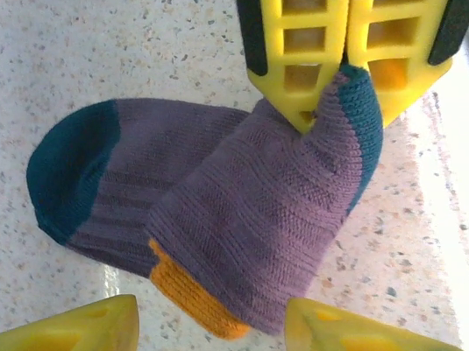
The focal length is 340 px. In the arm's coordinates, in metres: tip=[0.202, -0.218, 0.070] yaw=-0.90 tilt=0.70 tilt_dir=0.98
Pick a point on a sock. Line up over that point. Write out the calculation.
Sock: at (245, 228)
Spot straight below the gripper: (223, 308)
Gap right in the image ≈ 0.008 m
Gap up in the image ≈ 0.024 m
Image right, in the arm's axes = (cos(yaw), sin(yaw)) = (cos(-0.90), sin(-0.90)) = (0.622, -0.783)
Image up, in the arm's axes = (-sin(yaw), cos(yaw)) = (0.783, 0.622)
Move = gap right * image right + gap up * image up = 0.008 * (0.622, -0.783) + 0.024 * (0.783, 0.622) = (0.024, 0.009) m
Goal = tip + move = (0.202, -0.218) + (0.024, 0.009) = (0.226, -0.209) m
Distance to move = sqrt(0.024^2 + 0.009^2) = 0.026 m
Lined up to begin with (within 0.02 m)? 0.026 >= 0.02, so no
